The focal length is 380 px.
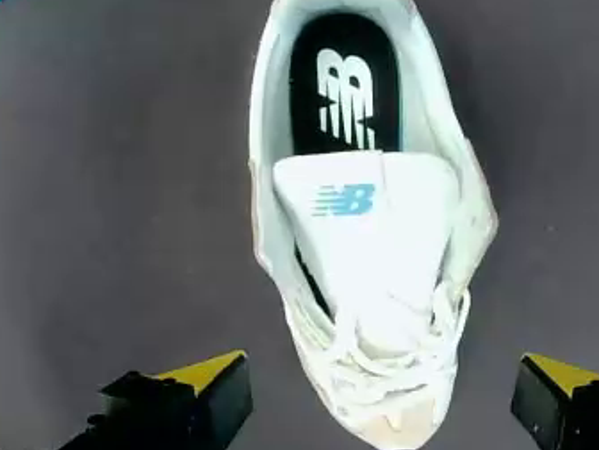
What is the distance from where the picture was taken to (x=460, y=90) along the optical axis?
0.704 feet

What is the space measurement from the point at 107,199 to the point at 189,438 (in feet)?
0.804

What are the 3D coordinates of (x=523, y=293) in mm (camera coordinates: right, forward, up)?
(159, 233, -51)

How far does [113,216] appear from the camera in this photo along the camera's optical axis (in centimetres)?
27.4

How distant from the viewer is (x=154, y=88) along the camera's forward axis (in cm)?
24.8

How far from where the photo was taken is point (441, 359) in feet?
0.505

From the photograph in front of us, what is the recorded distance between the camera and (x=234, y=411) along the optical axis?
96mm

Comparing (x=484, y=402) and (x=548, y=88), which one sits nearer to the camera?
(x=548, y=88)

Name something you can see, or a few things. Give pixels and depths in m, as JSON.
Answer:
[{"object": "padded white tongue", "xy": [362, 213], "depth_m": 0.143}, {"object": "dark insole", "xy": [346, 97], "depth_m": 0.187}]

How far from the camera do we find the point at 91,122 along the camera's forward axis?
262 mm

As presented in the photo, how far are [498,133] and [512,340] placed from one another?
15.6 centimetres

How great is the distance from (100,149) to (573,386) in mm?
315

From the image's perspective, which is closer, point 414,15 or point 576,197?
point 414,15

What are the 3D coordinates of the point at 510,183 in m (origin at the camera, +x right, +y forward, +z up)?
(0.139, 0.220, 0.029)

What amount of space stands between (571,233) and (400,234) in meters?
0.172

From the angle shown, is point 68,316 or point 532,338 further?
point 68,316

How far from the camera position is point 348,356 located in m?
0.162

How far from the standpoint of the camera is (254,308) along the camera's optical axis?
0.876 ft
